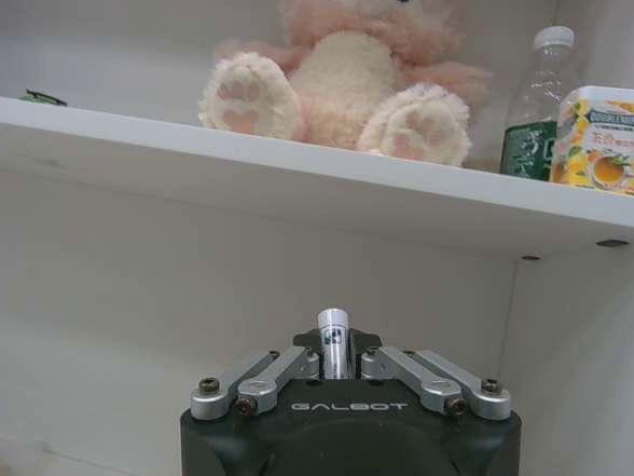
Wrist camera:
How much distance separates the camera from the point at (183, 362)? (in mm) 484 mm
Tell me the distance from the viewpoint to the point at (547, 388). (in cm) 34.1 cm
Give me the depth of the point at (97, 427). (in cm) 48.6 cm
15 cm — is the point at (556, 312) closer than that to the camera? No
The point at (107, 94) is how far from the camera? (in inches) 21.2 in
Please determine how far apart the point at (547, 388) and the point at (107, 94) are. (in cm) 58.4 cm
